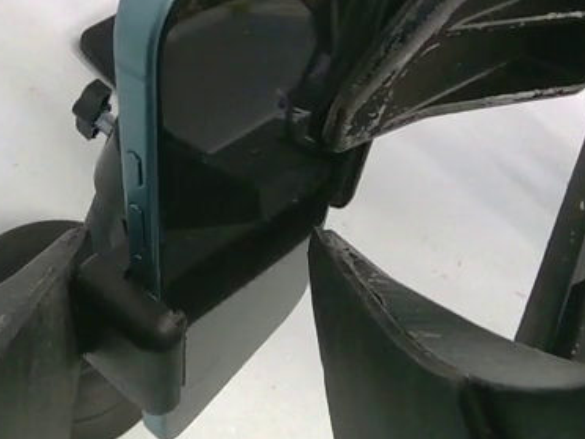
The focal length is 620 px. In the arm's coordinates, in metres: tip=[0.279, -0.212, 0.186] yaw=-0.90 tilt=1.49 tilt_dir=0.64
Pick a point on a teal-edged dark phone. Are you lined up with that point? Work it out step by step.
Teal-edged dark phone: at (236, 88)
Where the gripper would land, going straight down: (202, 229)
Offset right in the picture ≈ -0.009 m (measured in the arm's xy plane; from this camera angle, the point appears right of the landing spot)
Offset up in the picture ≈ 0.006 m
Picture right, in the arm's axes = (cos(yaw), sin(yaw)) = (cos(-0.90), sin(-0.90)) = (0.622, -0.783)
Picture up, in the arm's axes = (-sin(yaw), cos(yaw)) = (0.783, 0.622)
Move = offset right · picture right + offset up · picture up = -0.009 · (0.622, -0.783) + 0.006 · (0.783, 0.622) = (-0.001, 0.011) m
New position = tip + move = (0.279, -0.212) + (-0.001, 0.011) = (0.278, -0.201) m
Distance to move = √((-0.001)² + 0.011²) = 0.011 m
Lined up (within 0.02 m)? 0.011 < 0.02, so yes
